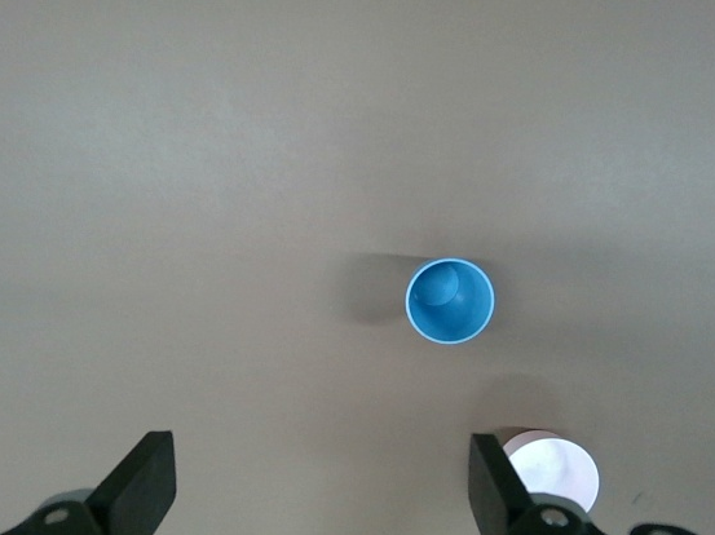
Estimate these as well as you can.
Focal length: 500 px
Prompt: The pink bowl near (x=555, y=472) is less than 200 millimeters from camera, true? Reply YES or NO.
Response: NO

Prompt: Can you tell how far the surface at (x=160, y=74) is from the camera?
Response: 538 millimeters

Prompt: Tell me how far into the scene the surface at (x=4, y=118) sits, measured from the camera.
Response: 542 millimeters

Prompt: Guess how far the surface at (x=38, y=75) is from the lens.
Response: 536 millimeters

